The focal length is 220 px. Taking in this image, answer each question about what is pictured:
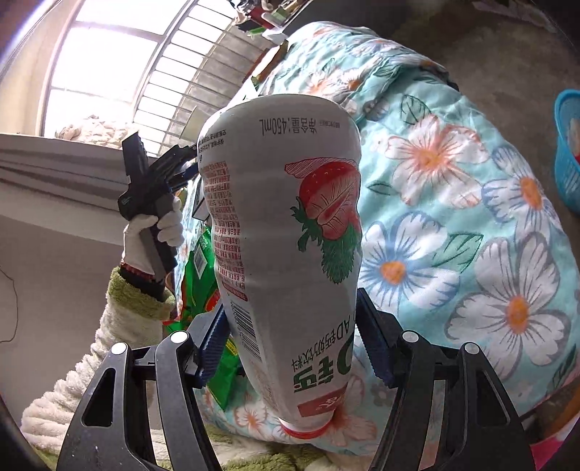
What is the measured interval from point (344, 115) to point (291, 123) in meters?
0.024

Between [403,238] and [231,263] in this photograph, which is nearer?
[231,263]

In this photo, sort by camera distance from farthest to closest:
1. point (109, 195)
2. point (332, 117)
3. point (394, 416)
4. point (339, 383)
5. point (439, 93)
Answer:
point (109, 195)
point (439, 93)
point (339, 383)
point (332, 117)
point (394, 416)

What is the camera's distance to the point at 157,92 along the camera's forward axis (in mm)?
1400

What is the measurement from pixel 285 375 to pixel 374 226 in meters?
0.113

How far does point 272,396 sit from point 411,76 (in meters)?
0.249

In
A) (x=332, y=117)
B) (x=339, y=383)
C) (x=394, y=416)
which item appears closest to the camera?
(x=394, y=416)

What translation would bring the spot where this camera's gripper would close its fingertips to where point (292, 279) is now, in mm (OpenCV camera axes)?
(-2, -22, -54)

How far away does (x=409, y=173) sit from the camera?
133mm

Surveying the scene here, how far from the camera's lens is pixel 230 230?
0.076 m

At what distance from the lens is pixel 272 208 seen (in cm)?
7.1

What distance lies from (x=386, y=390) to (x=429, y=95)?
0.709ft

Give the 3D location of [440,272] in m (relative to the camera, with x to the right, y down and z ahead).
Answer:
(0.084, 0.020, 0.109)

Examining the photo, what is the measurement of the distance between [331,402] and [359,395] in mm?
44

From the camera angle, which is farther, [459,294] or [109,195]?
[109,195]

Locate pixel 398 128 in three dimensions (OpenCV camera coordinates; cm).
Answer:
(7.8, -8.4, 14.2)

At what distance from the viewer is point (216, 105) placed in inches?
69.80

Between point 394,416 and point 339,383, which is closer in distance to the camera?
point 394,416

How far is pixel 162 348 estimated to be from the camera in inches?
2.56

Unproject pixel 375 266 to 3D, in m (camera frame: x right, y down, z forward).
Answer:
(0.055, 0.020, 0.144)

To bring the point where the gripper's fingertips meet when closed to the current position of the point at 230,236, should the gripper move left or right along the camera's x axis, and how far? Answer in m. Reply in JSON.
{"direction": "left", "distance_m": 0.024}

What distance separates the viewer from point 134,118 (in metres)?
1.459

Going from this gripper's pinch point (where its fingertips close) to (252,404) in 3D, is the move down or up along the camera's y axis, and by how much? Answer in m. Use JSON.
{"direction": "down", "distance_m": 0.169}

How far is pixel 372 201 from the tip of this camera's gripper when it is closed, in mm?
87

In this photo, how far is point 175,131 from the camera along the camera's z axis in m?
1.776

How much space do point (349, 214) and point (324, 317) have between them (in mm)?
41

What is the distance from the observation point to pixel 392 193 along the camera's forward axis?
142 mm
